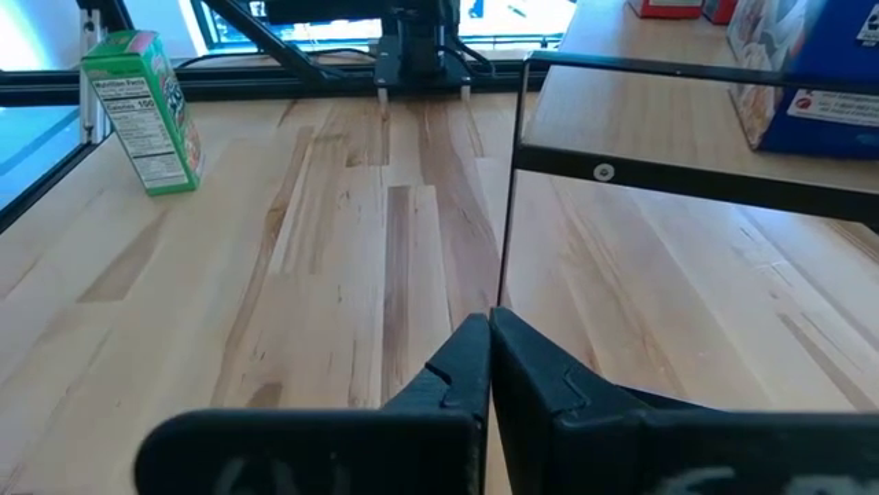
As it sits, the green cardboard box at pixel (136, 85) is twelve centimetres tall.
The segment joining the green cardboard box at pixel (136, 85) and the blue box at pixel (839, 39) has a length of forty-three centimetres.
